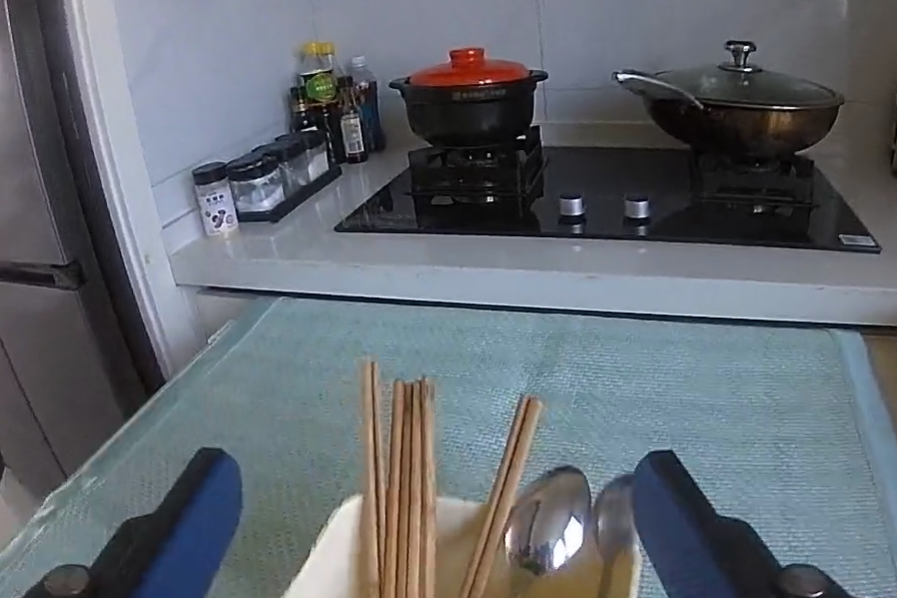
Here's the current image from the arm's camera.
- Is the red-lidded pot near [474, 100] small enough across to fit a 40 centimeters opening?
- yes
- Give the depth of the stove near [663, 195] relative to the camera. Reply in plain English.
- The photo places the stove near [663, 195] at a depth of 86.2 centimeters.
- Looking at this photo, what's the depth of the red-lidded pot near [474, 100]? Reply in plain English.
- From the viewpoint of this photo, the red-lidded pot near [474, 100] is 87.7 centimeters away.
